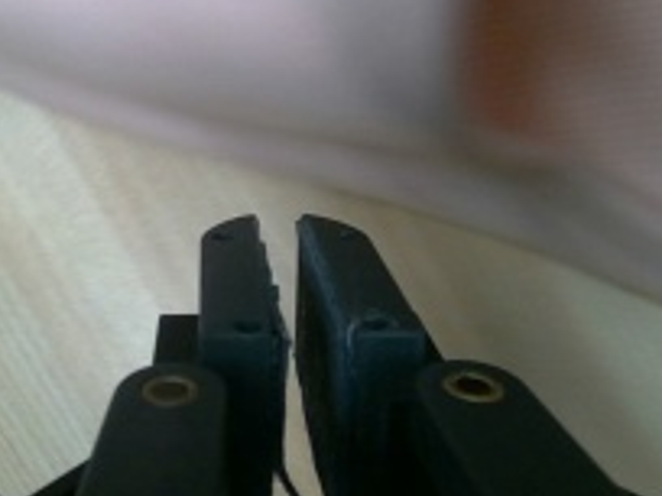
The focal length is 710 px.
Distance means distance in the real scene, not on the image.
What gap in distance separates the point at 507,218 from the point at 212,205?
0.062 meters

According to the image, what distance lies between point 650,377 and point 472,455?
10.6 cm

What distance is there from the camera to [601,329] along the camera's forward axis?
0.157 m

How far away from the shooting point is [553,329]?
15.6cm

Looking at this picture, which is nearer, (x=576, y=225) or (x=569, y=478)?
(x=569, y=478)

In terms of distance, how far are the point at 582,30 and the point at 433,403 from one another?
10.6 cm

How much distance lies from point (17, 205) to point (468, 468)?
125 mm

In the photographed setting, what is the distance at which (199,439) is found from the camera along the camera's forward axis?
6.5cm

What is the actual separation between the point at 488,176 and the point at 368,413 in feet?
0.272

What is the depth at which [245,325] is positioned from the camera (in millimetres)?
80

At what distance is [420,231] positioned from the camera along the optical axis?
155 mm

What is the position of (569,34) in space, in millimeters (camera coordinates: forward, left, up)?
(150, -47, 44)

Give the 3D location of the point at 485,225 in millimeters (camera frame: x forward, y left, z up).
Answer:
(154, -31, 5)

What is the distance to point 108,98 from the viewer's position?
144 millimetres

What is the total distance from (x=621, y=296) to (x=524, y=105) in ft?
0.146

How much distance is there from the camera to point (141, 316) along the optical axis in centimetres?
15.5

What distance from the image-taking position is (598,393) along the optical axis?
0.157m

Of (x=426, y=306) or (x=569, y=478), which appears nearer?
(x=569, y=478)

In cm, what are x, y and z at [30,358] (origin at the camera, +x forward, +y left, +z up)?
(15.6, 7.0, -2.6)

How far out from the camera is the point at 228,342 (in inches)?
3.05
